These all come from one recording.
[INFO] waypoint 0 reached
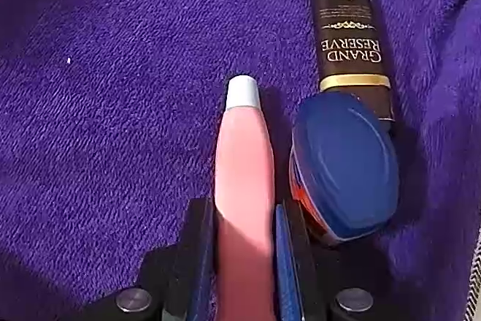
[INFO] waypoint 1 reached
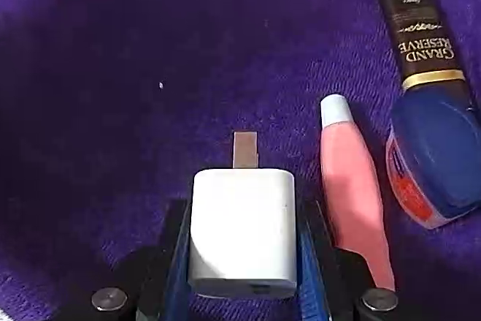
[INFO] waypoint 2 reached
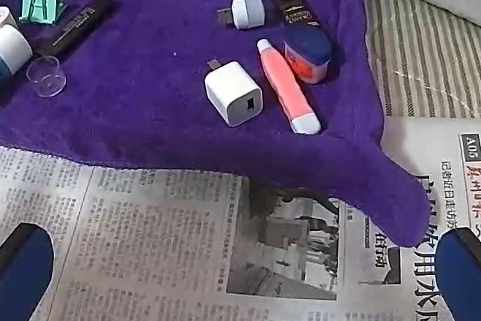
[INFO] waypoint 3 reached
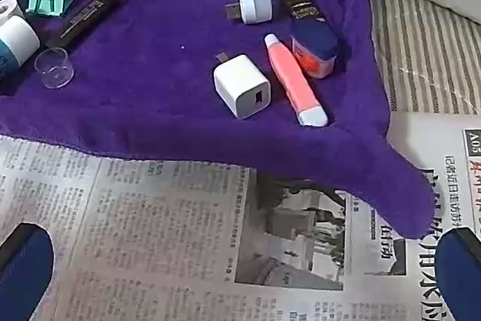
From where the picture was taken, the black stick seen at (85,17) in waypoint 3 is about 35.0 cm away.
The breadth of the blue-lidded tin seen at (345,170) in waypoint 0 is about 2.6 cm.
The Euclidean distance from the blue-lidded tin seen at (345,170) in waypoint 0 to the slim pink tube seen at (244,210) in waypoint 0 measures 3.0 cm.
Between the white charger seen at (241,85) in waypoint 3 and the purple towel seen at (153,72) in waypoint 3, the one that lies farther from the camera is the purple towel.
